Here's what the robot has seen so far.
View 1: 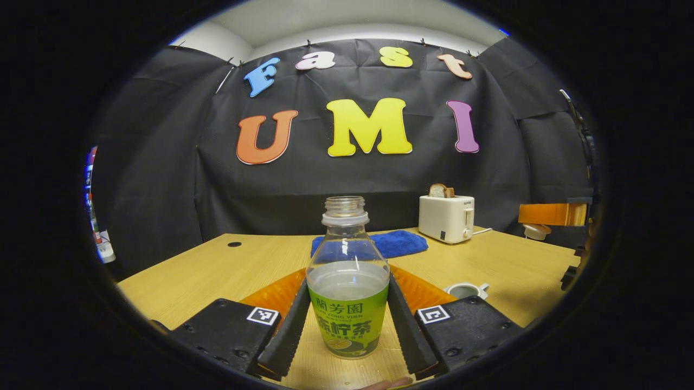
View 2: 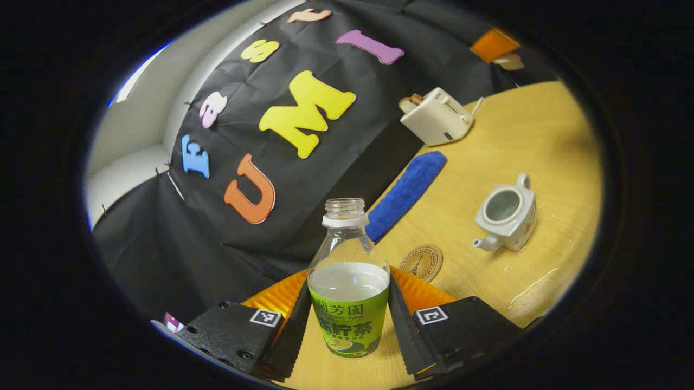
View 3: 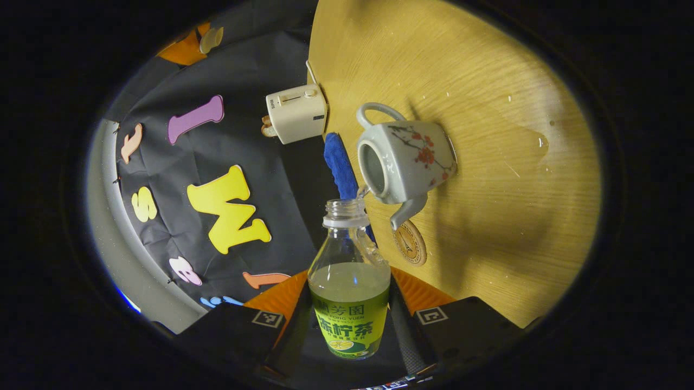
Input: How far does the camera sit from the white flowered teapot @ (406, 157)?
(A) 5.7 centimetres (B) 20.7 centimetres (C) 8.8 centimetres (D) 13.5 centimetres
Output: (C) 8.8 centimetres
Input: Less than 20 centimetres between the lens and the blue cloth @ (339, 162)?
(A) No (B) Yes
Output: (A) No
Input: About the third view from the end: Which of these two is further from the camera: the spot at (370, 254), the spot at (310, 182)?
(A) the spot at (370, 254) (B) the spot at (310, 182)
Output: (B) the spot at (310, 182)
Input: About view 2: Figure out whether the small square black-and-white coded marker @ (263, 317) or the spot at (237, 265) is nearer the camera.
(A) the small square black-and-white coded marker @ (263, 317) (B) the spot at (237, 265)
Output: (A) the small square black-and-white coded marker @ (263, 317)
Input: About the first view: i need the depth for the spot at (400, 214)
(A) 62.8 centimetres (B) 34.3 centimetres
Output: (A) 62.8 centimetres
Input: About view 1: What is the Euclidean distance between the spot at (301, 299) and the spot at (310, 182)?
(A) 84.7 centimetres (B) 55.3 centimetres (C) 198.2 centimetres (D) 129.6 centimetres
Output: (B) 55.3 centimetres
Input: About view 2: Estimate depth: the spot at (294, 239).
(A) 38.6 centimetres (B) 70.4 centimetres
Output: (B) 70.4 centimetres
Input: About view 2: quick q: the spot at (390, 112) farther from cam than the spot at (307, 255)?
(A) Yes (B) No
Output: (B) No
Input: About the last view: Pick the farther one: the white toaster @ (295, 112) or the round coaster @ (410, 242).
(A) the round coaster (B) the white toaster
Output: (B) the white toaster
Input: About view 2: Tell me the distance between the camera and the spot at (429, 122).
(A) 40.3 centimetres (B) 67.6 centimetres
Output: (A) 40.3 centimetres
